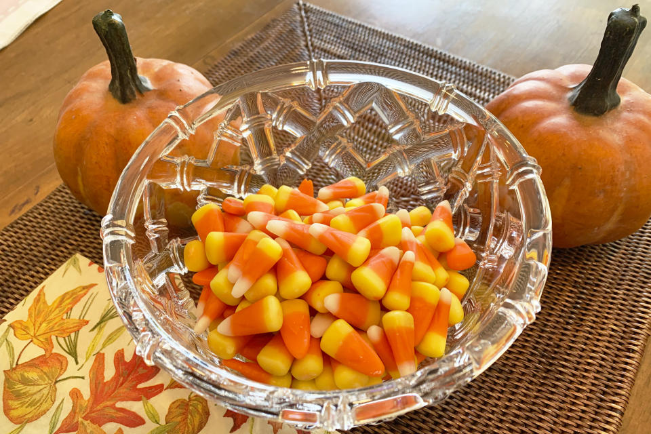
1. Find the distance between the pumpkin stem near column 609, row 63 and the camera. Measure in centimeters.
About 30.4cm from the camera.
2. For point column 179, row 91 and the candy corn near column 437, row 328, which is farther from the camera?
Point column 179, row 91 is the farther one.
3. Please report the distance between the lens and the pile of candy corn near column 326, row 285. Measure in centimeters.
Maybe 26.9cm.
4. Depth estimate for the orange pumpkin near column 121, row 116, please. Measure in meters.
Somewhere near 0.324m.
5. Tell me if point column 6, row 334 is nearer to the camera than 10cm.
Nope
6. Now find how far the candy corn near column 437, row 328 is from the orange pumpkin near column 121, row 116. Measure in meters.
0.162m
